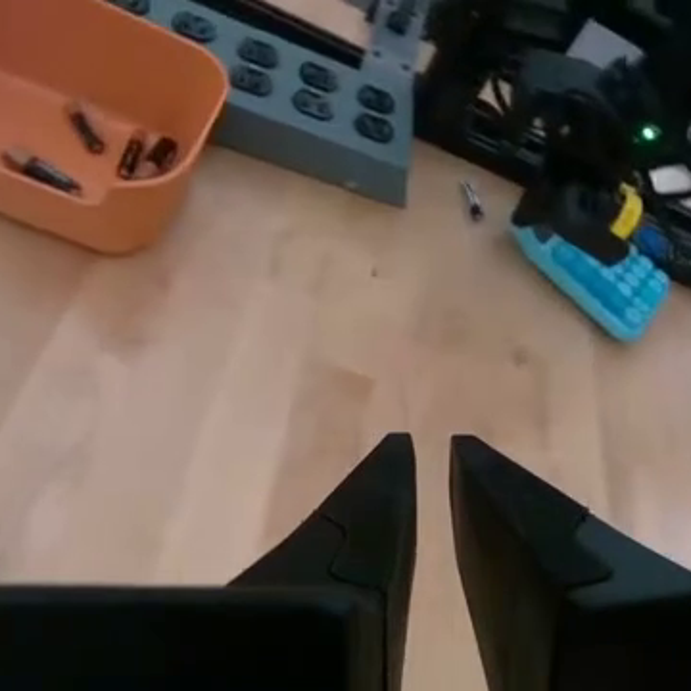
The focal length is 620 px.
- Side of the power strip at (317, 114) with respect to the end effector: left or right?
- The power strip at (317, 114) is positioned to the gripper's left.
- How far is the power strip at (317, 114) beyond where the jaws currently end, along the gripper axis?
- Moving straight along its axis, the tool tip reaches the level of the power strip at (317, 114) after 421 millimeters.
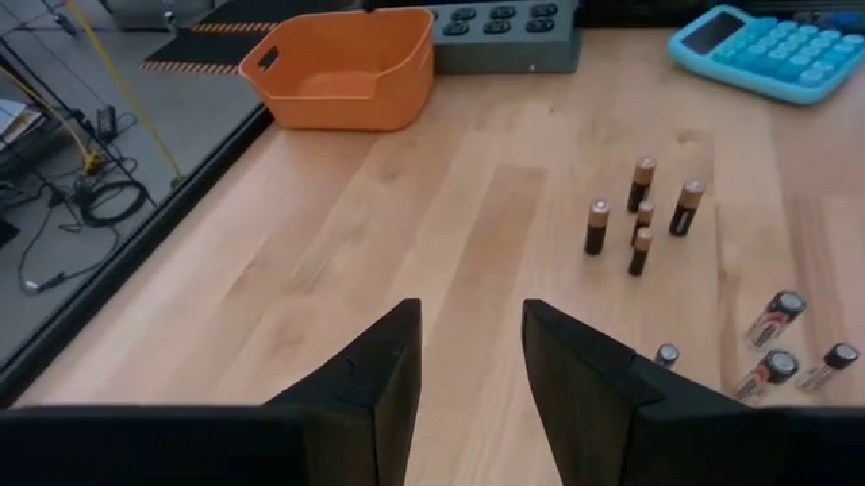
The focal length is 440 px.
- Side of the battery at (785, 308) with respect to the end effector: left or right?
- The battery at (785, 308) is positioned to the gripper's right.
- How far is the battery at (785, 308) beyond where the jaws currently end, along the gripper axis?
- Moving straight along its axis, the tool tip reaches the level of the battery at (785, 308) after 117 millimeters.
